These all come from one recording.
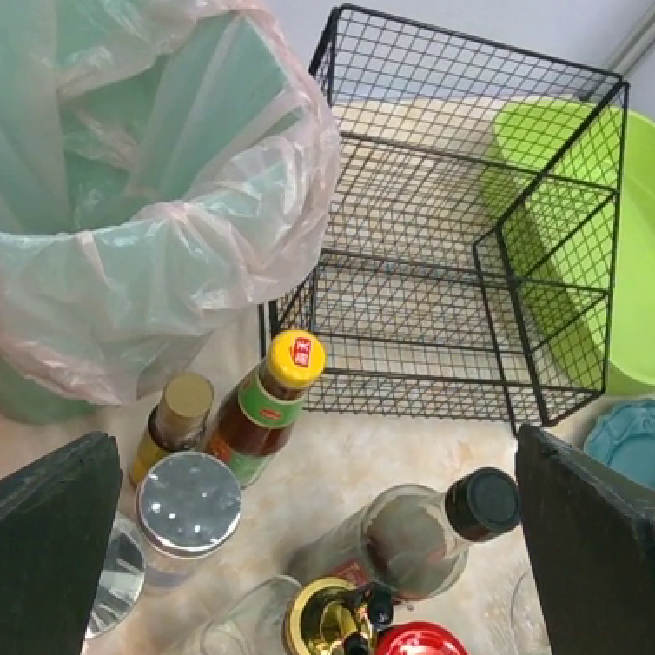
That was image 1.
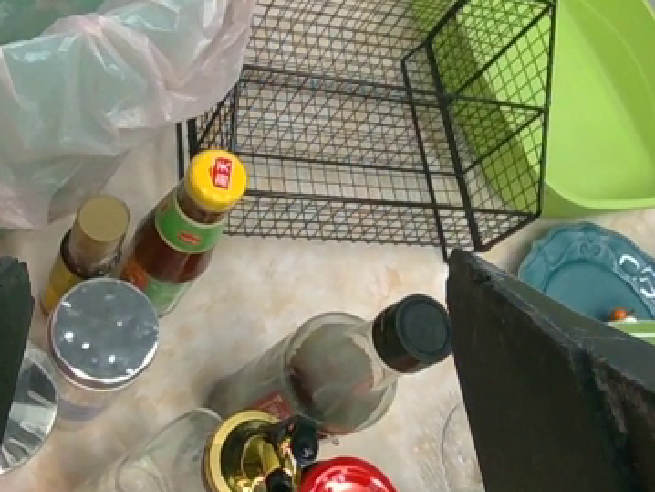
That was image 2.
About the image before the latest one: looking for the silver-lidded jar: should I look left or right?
left
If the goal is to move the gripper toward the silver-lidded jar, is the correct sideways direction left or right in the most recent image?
left
